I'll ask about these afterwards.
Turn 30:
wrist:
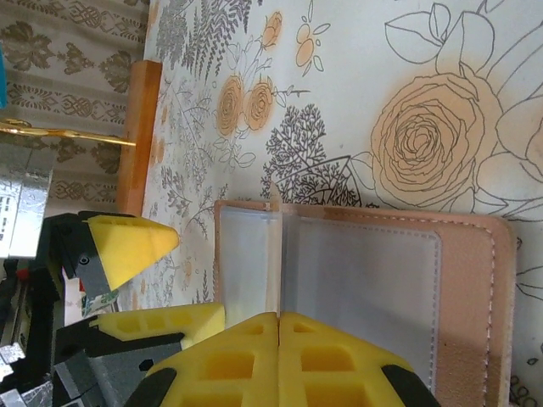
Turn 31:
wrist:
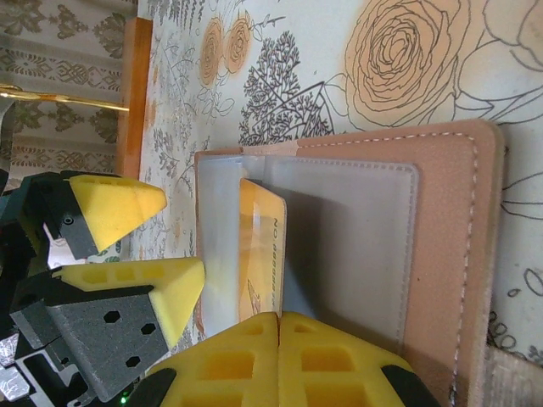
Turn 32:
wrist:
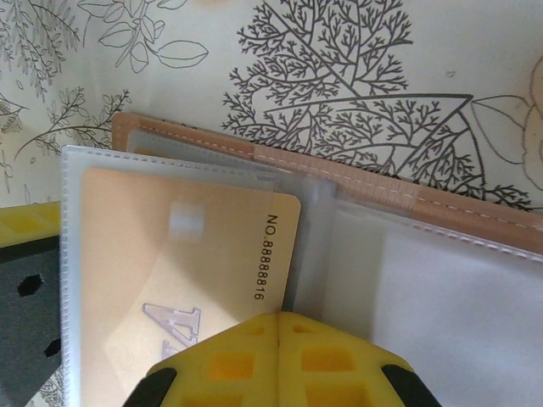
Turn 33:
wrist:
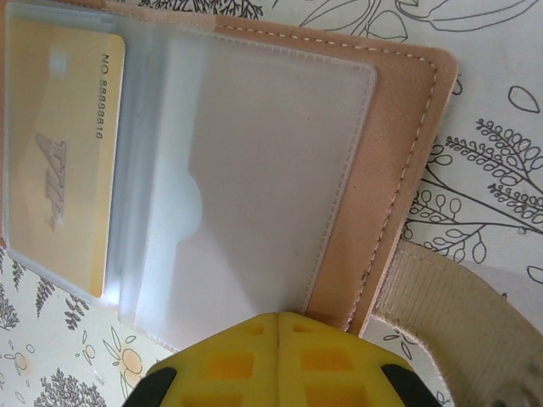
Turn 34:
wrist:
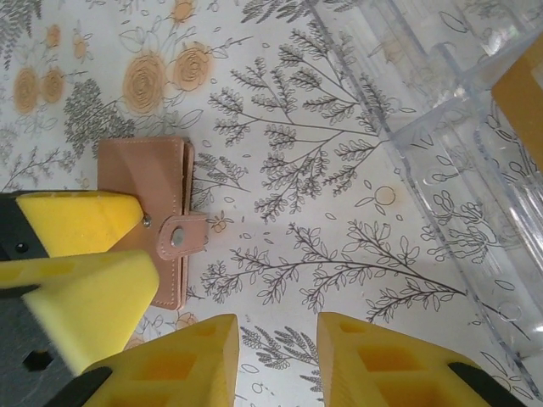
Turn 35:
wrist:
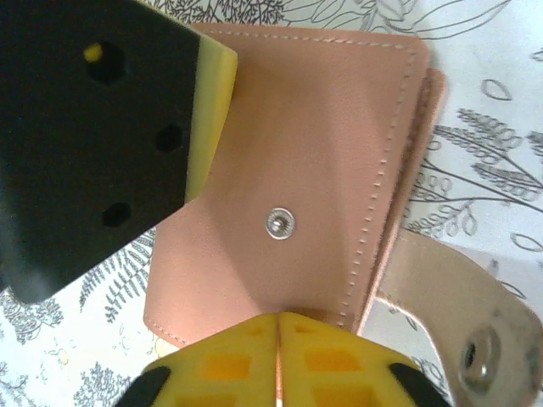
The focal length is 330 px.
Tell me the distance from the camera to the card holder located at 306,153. 88 mm.
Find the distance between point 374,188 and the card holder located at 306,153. 20 mm.
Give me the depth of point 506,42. 77 mm.
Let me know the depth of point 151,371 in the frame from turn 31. 63 mm.
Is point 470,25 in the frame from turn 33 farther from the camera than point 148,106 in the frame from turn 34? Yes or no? No.
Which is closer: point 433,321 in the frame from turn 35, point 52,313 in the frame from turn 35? Point 433,321 in the frame from turn 35.
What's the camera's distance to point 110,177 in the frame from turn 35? 57 mm.
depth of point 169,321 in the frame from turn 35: 115 mm.
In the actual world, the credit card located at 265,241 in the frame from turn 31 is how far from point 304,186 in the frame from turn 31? 22 mm.
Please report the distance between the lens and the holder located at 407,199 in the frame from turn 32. 78 mm.
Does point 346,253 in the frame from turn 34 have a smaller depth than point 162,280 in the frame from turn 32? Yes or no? No.
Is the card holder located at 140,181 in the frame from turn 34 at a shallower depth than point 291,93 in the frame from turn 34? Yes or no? No.
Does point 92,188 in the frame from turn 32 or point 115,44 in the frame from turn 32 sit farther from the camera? Point 115,44 in the frame from turn 32.
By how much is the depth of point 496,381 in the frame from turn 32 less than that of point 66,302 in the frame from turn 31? 45 mm.
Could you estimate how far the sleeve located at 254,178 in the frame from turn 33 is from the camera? 86 mm.
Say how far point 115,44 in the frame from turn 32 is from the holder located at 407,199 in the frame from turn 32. 111 mm.
